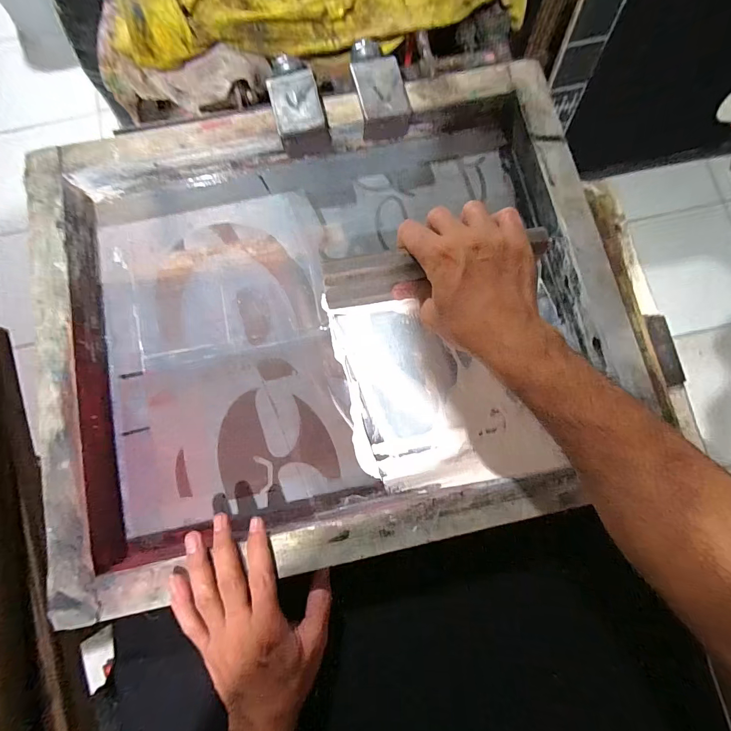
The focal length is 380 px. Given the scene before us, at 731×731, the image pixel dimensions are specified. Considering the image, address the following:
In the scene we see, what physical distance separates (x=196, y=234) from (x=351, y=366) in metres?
0.24

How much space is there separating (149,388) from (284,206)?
252mm

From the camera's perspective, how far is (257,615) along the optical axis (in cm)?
32.0

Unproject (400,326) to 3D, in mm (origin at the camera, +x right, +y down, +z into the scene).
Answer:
(38, -43, 416)

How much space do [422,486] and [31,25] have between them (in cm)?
192.1

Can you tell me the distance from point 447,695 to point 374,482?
10.95 inches

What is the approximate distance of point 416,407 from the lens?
0.40 meters

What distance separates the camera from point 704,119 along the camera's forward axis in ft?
3.77

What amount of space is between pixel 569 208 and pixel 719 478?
29.2 cm

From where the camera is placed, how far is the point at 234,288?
42.4 centimetres

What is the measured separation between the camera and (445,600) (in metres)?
0.47

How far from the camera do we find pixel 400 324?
1.366 ft

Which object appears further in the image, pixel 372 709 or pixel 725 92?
pixel 725 92

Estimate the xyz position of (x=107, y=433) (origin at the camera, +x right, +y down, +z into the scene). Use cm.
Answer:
(-26.3, 6.9, 38.5)

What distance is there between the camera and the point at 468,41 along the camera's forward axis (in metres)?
0.55

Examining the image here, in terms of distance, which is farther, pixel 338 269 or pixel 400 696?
pixel 400 696

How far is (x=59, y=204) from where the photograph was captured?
0.40 meters

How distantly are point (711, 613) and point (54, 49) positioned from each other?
2.12 m

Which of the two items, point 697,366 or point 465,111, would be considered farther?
point 697,366

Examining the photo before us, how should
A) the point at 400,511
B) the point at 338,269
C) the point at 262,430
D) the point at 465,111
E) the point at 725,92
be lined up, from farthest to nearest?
the point at 725,92
the point at 465,111
the point at 262,430
the point at 400,511
the point at 338,269

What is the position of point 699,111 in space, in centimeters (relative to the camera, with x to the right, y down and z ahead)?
(100.6, -76.5, 114.1)

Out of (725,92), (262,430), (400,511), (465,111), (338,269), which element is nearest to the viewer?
(338,269)

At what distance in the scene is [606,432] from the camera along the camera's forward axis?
23.6cm
